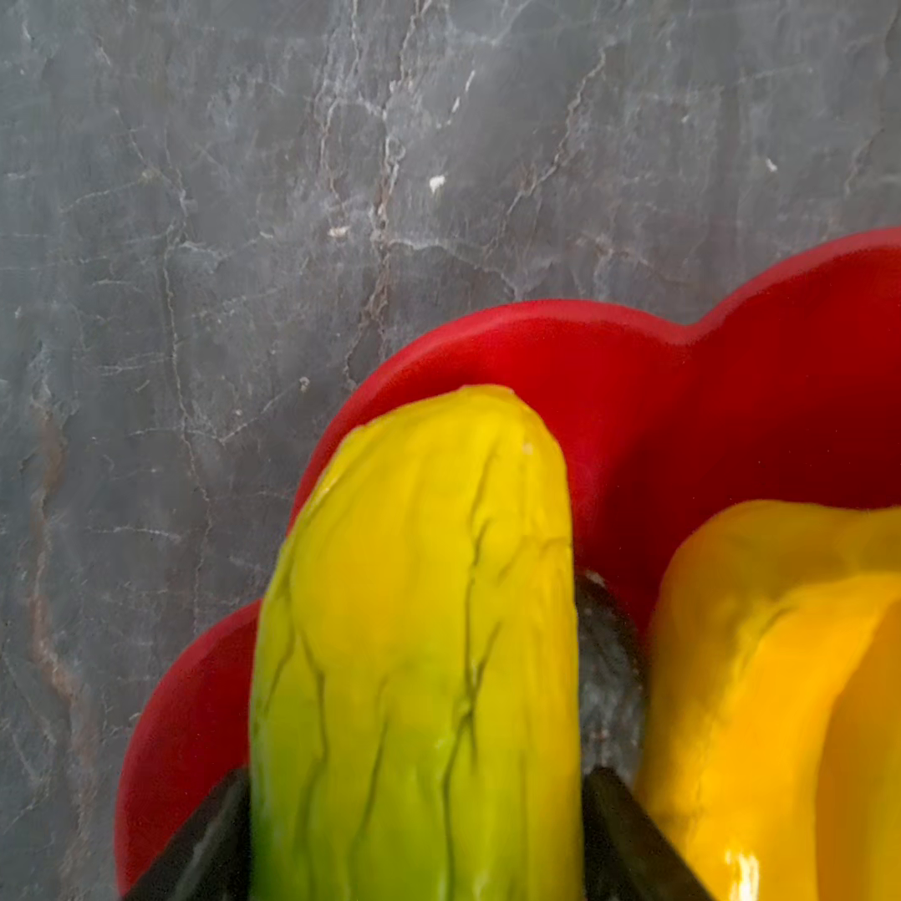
- how far to strafe and how far to raise or lower to aim at the oblong green-yellow fruit near [419, 650]
I need it in centimetres. A rough figure will do.
- right 0 cm, then up 4 cm
